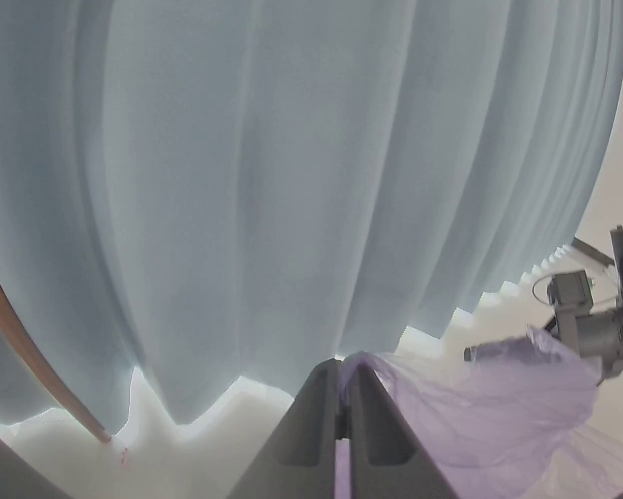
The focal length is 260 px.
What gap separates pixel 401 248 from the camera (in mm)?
367

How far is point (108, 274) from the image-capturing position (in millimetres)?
297

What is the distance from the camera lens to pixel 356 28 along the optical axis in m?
0.17

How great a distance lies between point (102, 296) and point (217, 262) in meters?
0.20

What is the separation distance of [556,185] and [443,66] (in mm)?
800

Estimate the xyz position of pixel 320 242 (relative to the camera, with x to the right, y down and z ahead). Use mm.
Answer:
(10, -7, 278)

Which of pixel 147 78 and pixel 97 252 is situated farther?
pixel 97 252

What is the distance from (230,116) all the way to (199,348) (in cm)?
29.0

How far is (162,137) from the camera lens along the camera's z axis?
0.575 ft

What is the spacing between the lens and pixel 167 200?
206mm

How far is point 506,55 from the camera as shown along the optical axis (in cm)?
29.8

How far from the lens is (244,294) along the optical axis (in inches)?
14.36

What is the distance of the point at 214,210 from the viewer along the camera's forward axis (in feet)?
0.89

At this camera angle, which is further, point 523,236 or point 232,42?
point 523,236

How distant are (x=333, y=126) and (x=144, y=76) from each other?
0.522 ft

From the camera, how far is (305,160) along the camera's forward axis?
0.25 meters

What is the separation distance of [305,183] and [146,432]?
0.48m

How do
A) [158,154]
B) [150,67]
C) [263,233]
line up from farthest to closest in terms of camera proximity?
1. [263,233]
2. [158,154]
3. [150,67]

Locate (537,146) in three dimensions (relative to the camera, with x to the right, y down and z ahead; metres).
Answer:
(0.523, -0.233, 0.441)

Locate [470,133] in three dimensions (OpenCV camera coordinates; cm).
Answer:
(20.2, -14.7, 27.6)

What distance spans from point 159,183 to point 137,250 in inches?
2.35

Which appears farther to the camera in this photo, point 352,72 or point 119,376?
point 119,376

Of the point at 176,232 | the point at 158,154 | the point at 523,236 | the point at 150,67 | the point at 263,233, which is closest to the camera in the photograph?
the point at 150,67
